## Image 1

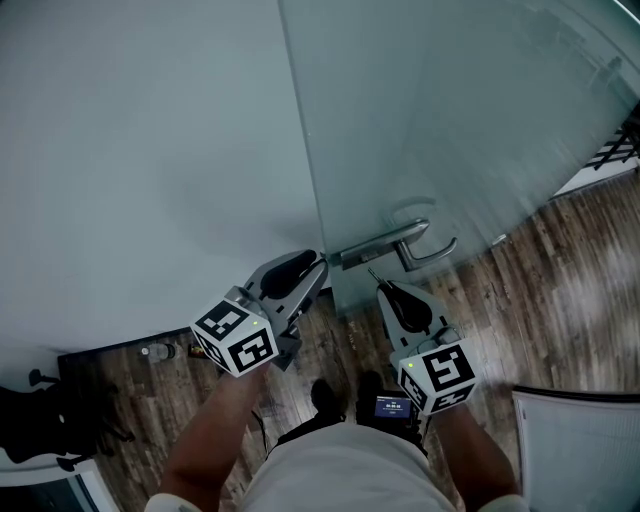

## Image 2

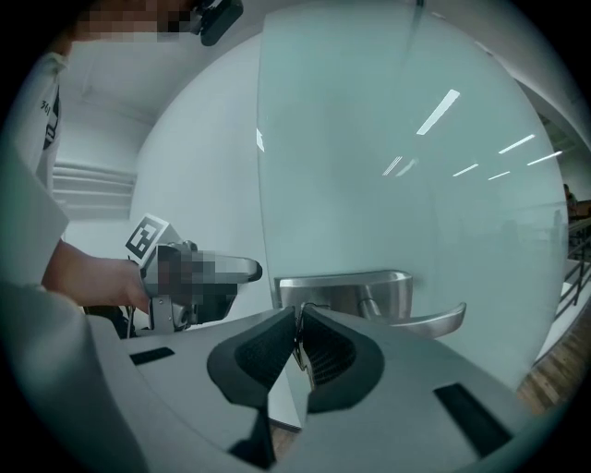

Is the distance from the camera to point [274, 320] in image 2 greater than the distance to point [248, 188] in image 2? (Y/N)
N.
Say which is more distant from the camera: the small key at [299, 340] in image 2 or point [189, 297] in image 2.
When the small key at [299, 340] in image 2 and point [189, 297] in image 2 are compared by camera distance, the farther is point [189, 297] in image 2.
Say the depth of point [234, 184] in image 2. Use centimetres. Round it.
The estimated depth of point [234, 184] in image 2 from the camera is 36 centimetres.
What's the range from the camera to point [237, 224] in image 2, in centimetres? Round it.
Measured from the camera, point [237, 224] in image 2 is 36 centimetres away.
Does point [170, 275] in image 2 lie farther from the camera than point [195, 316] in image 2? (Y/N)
N.
